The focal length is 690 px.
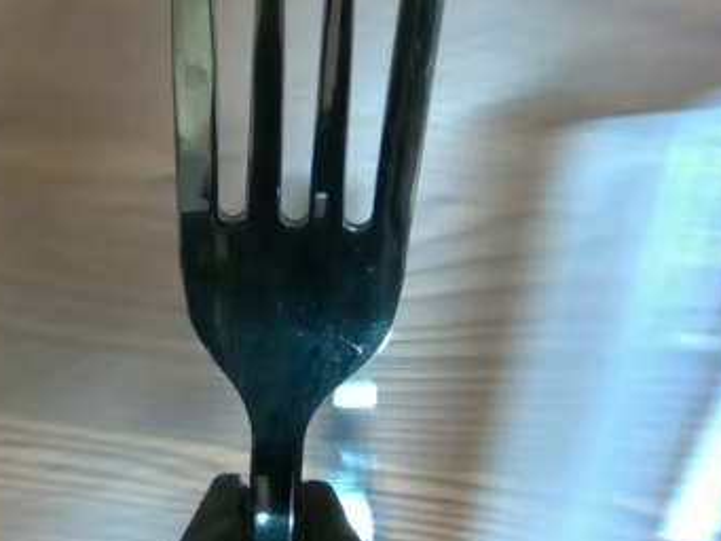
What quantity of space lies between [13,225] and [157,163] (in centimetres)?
6.2

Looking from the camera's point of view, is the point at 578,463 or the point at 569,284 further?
the point at 578,463

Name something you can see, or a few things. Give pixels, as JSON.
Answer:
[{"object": "metal fork", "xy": [292, 282]}]

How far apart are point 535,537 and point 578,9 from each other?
0.23 m

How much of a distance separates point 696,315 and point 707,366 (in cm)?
2.6

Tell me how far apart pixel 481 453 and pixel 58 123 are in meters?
0.23

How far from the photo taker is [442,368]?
0.31m

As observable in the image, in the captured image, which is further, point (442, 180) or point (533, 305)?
point (533, 305)

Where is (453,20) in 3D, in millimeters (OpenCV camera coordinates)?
(35, -97, 271)

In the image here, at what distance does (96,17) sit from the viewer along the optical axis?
24.5cm

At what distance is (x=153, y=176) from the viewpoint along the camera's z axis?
0.862ft

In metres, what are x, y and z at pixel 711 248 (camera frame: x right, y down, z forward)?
(0.150, -0.010, 0.314)

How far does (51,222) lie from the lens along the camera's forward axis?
25.9 centimetres

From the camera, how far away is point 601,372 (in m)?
0.32

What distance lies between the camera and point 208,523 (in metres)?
0.08

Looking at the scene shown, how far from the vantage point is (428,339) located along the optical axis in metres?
0.30

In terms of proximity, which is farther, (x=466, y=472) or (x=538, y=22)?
(x=466, y=472)

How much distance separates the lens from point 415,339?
0.984 feet
